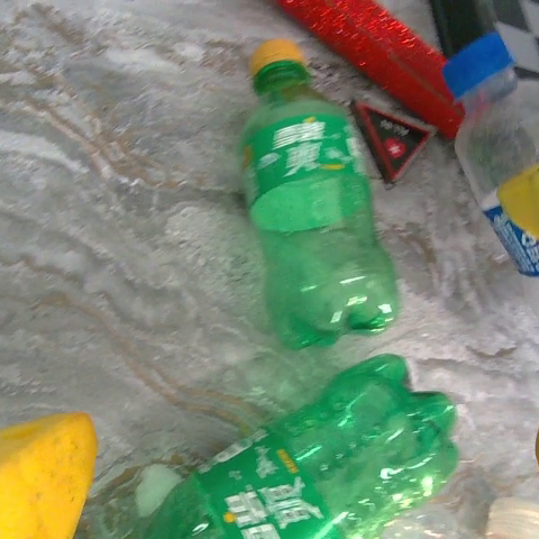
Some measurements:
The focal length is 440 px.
<question>Going from the top of the image toward the bottom, which do you get to later: the black triangle card at (392, 135) or the red glitter cylinder at (375, 45)?</question>
<answer>the black triangle card</answer>
<question>Relative to the black triangle card at (392, 135), is the camera's pointing error a rightward one?</question>
<answer>no</answer>
